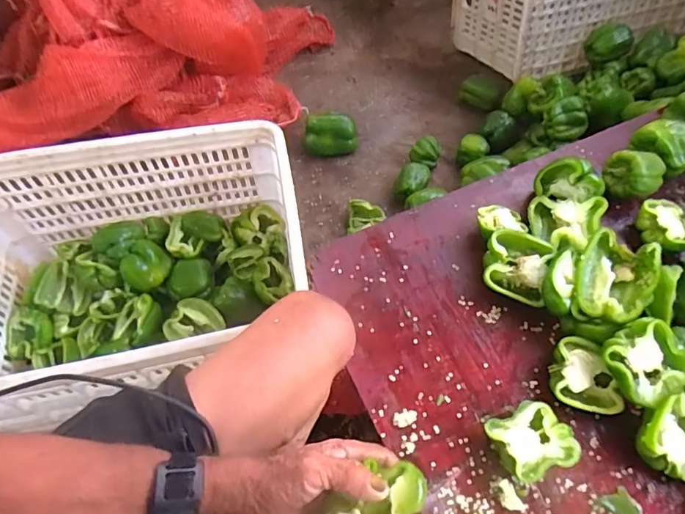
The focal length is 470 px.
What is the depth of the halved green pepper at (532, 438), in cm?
48.9
